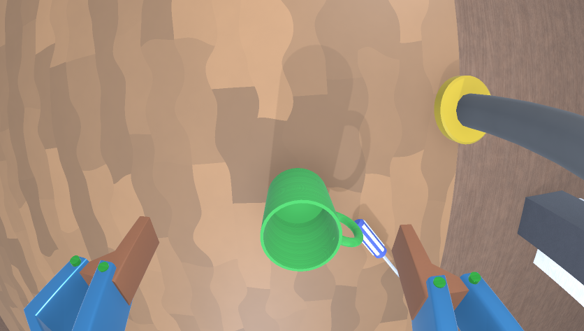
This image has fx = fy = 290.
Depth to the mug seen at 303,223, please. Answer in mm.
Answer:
361 mm
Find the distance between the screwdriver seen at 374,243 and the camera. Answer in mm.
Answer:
356 mm
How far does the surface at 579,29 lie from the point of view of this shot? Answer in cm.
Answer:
104.5 cm
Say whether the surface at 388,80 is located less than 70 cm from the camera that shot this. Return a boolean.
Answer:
true
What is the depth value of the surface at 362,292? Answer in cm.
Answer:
40.1 cm
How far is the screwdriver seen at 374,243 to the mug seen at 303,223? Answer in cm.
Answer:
9.8 cm
